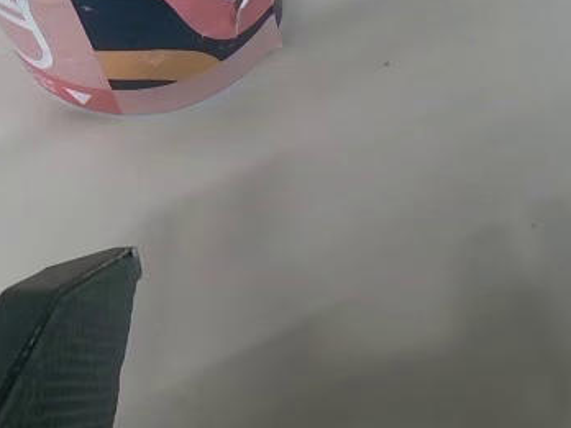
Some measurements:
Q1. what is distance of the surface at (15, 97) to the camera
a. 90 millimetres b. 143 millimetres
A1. b

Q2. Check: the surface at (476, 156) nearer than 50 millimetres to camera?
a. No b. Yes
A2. a

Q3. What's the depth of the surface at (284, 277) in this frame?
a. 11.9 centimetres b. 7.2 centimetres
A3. a

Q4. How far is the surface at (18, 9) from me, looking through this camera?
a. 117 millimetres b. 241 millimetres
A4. a

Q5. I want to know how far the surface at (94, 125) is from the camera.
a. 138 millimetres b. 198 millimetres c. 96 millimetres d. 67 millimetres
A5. a

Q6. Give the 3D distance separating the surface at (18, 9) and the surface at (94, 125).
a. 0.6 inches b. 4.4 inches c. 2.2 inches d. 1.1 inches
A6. d

